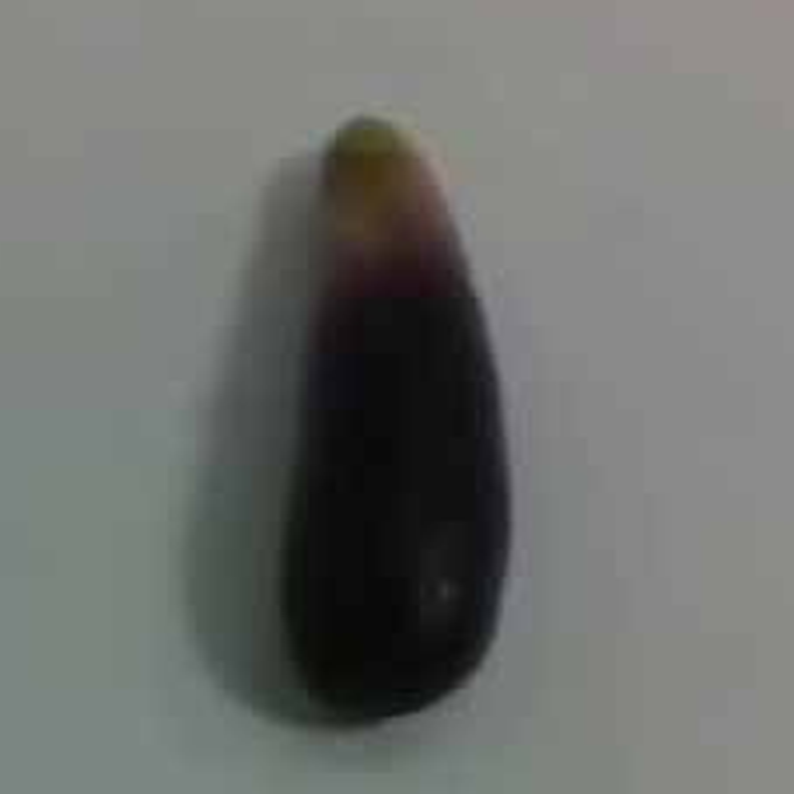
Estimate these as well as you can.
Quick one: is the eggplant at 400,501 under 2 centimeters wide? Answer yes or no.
No
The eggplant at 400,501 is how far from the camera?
Roughly 15.6 inches
